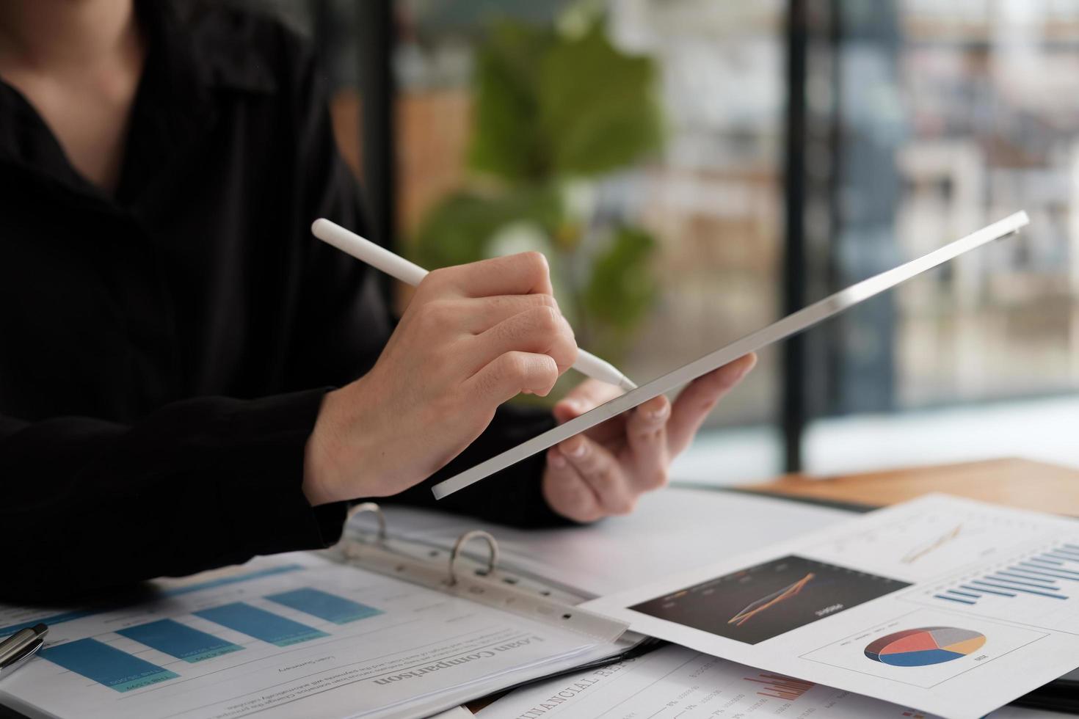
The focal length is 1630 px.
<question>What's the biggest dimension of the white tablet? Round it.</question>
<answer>0.23 metres.</answer>
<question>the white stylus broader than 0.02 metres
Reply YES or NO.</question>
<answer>NO.</answer>
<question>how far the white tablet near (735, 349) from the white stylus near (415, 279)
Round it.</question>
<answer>0.14 metres.</answer>
